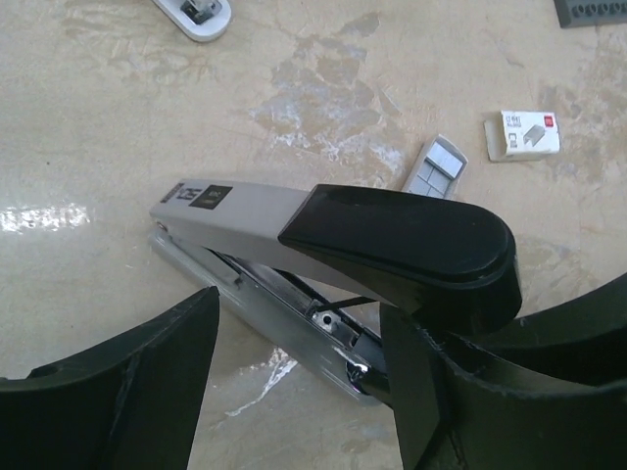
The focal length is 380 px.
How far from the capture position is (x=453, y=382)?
0.244 feet

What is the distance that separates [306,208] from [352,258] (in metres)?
0.03

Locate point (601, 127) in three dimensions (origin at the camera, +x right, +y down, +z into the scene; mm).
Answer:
(242, -95, 325)

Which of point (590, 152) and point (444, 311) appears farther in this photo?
point (590, 152)

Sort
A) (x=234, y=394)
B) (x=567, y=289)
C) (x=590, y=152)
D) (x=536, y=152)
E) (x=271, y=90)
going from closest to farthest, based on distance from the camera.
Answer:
(x=234, y=394) → (x=271, y=90) → (x=536, y=152) → (x=567, y=289) → (x=590, y=152)

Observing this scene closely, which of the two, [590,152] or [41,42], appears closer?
[41,42]

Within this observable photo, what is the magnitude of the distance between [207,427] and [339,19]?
25.4 cm

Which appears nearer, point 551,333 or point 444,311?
point 444,311

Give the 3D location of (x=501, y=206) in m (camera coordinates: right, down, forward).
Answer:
(0.133, -0.024, 0.278)

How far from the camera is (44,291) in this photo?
176 mm

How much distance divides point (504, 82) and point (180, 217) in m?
0.26

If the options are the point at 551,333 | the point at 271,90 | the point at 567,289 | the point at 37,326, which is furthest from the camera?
the point at 567,289

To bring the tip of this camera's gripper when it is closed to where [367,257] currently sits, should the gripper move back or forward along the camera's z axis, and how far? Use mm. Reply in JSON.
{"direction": "back", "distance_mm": 44}

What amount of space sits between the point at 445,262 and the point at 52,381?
0.09m

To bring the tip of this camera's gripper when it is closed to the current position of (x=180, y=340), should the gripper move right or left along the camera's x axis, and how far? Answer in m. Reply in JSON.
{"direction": "left", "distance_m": 0.031}

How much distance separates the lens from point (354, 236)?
0.363 ft

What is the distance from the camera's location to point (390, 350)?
13.1cm

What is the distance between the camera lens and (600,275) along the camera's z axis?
1.018 feet

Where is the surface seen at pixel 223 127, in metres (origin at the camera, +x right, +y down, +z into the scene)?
(-0.053, -0.061, 0.212)

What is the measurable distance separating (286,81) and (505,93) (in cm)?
17.3

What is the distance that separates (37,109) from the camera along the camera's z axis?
7.14 inches

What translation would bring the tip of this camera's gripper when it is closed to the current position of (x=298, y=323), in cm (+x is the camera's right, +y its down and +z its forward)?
(-0.3, 1.9, 4.7)

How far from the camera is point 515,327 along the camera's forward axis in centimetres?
13.9

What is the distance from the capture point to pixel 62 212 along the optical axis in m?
0.18

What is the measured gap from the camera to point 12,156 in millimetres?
176

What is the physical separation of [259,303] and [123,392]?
12.0 centimetres

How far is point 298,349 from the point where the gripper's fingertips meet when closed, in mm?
65
